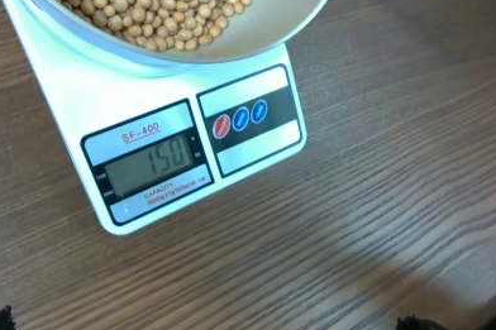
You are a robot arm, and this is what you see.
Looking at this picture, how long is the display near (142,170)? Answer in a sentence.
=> It measures roughly 0.049 m.
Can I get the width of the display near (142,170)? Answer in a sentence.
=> I'd estimate 0.020 m.
